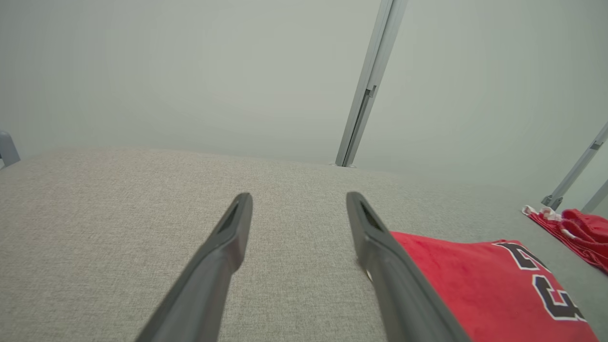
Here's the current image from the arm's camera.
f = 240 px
How far from the camera would you say the point at (223, 110) is?
Answer:
The depth at the point at (223, 110) is 681 mm.
Find the distance between the point at (413, 152) and the camera.
Answer:
The distance from the camera to the point at (413, 152) comes out to 833 mm.
Roughly how far is the point at (240, 205) from the point at (413, 152) in the actual scene?
Answer:
The real-world distance between the point at (240, 205) and the point at (413, 152) is approximately 853 mm.
